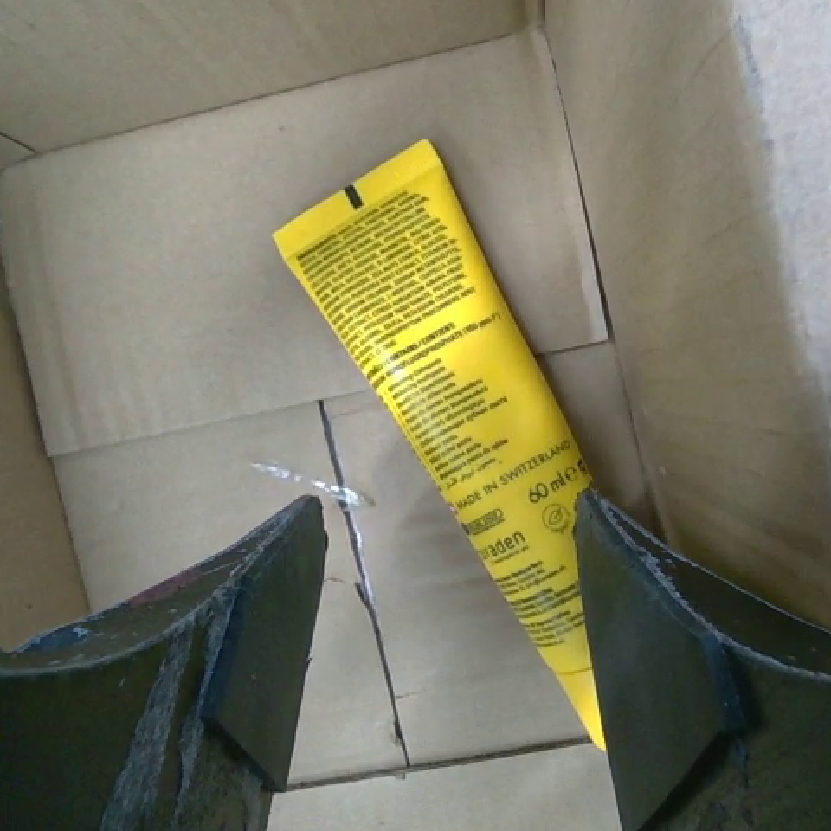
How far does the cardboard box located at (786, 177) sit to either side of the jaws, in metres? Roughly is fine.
right: 0.04
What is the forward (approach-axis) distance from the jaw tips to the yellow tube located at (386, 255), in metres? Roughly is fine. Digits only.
0.05
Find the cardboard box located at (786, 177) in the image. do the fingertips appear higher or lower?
lower
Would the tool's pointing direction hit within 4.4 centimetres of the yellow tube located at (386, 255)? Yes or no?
yes
